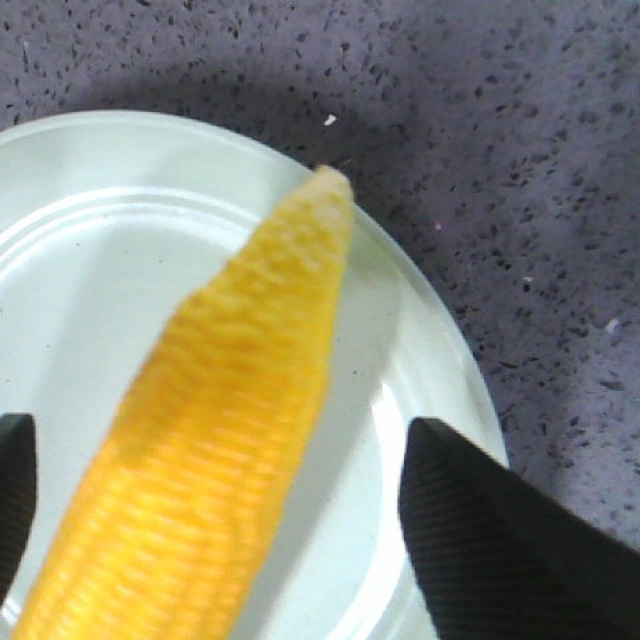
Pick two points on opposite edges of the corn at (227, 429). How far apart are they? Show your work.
True size ≈ 3.8 cm
Endpoints: (132, 385), (299, 462)
Size in the image = √((299 - 132)² + (462 - 385)²) = 184 px
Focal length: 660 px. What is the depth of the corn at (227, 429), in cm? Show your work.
Depth = focal length × true size / size in the image = 660 × 3.8 / 184 = 13.6 cm
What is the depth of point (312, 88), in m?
0.169
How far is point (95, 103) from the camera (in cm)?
19.0
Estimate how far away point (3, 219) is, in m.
0.187
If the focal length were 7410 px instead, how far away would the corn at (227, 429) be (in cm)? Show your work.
Depth = focal length × true size / size in the image = 7410 × 3.8 / 184 = 153.0 cm
